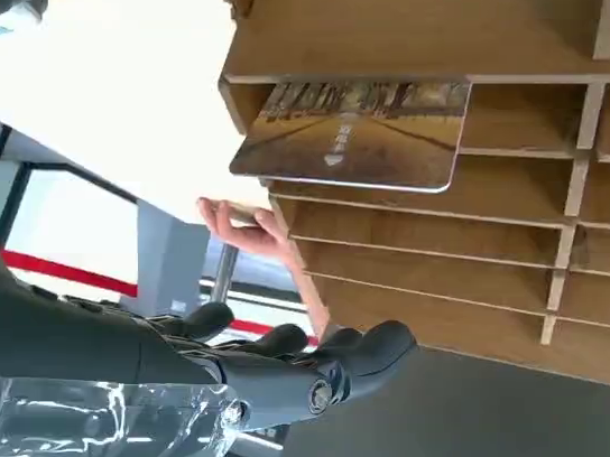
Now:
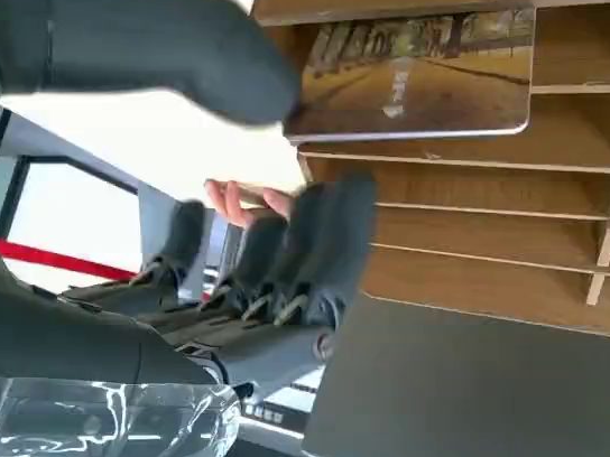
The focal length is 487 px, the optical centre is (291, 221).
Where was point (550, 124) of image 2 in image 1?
[497, 181]
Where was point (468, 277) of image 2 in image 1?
[432, 313]
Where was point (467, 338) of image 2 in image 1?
[439, 368]
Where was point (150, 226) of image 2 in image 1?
[147, 239]
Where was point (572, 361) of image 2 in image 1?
[539, 394]
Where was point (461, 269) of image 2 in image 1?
[426, 305]
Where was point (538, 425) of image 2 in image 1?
[504, 456]
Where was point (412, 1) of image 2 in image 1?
[364, 71]
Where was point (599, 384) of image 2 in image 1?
[564, 418]
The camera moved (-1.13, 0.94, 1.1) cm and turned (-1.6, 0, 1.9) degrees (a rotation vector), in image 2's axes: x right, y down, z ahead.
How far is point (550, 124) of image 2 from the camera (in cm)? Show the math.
Same point in image 1: (497, 181)
Lens distortion: small
With the camera's turn undone = (497, 181) rotated by (1.6, 0, -1.9) degrees = (496, 160)
Shift in x = 496 - 550 = -54 px
Pixels from centre = 496 - 291 = 205 px
Depth = (focal length · move right - pixels from centre · move ahead) / shift = (487 · (-1.13) - 205 · 1.1) / (-54) = (-550.31 - 225.5) / (-54) = -775.81 / (-54) = 14.4 cm
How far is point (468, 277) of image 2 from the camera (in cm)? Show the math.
Same point in image 1: (432, 313)
Lens distortion: small
With the camera's turn undone = (432, 313) rotated by (1.6, 0, -1.9) degrees = (434, 294)
Shift in x = 434 - 468 = -34 px
Pixels from centre = 434 - 291 = 143 px
Depth = (focal length · move right - pixels from centre · move ahead) / shift = (487 · (-1.13) - 143 · 1.1) / (-34) = (-550.31 - 157.3) / (-34) = -707.61 / (-34) = 20.8 cm
